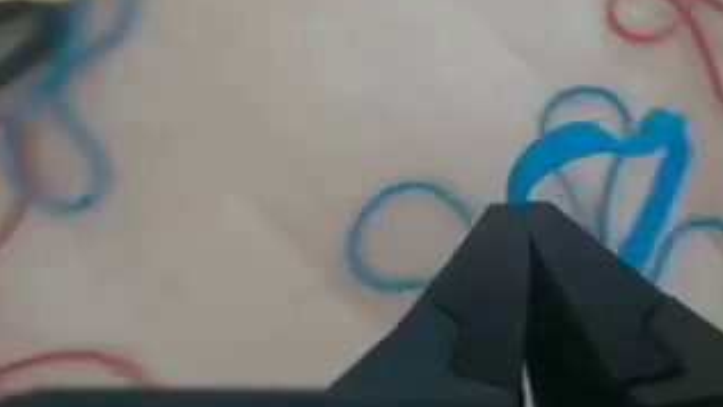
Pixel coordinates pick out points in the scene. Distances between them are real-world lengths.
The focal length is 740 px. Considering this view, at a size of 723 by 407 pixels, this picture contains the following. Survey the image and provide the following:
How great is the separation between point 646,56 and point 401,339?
18.5 cm

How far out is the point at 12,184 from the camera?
25.1 cm

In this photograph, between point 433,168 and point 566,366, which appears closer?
point 566,366

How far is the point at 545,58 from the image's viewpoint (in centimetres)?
22.7

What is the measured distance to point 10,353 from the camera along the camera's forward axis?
25.2cm

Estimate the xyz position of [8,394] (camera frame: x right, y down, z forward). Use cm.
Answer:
(-11.0, 5.9, 25.2)

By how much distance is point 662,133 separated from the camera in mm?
223

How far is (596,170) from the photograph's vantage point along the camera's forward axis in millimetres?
226

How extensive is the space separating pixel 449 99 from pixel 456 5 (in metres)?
0.03

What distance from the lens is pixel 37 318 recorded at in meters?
0.25

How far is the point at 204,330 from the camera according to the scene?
0.798ft

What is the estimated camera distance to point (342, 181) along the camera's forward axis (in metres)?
0.24

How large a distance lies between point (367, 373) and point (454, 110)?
176 millimetres

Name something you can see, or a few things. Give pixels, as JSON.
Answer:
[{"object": "blue band", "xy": [600, 168]}]

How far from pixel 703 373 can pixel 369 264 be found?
17.6cm

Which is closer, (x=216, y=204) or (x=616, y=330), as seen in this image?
(x=616, y=330)

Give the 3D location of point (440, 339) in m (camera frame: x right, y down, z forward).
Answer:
(0.007, 0.012, 0.069)

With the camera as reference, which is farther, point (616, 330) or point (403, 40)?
point (403, 40)
